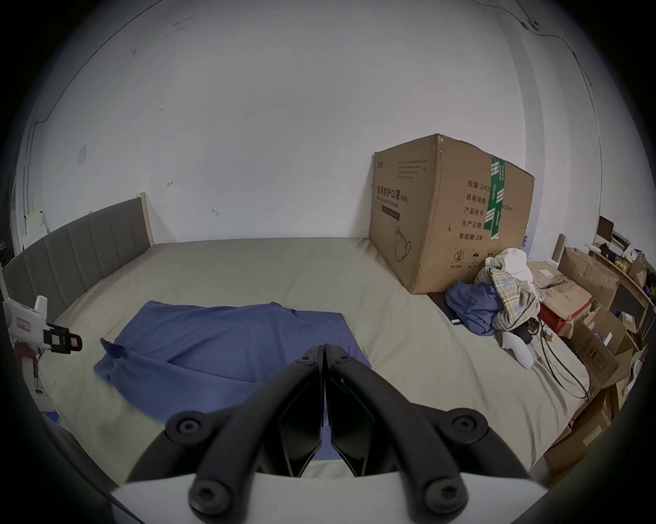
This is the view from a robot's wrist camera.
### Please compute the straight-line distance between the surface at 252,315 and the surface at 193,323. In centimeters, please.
17.1 cm

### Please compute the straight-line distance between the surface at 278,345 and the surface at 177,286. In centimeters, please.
49.8 cm

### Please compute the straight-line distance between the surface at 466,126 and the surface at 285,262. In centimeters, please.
141.4 cm

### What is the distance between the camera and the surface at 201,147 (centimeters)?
84.3 cm

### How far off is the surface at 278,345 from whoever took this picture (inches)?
14.9 in

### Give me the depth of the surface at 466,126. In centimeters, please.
85.6 cm

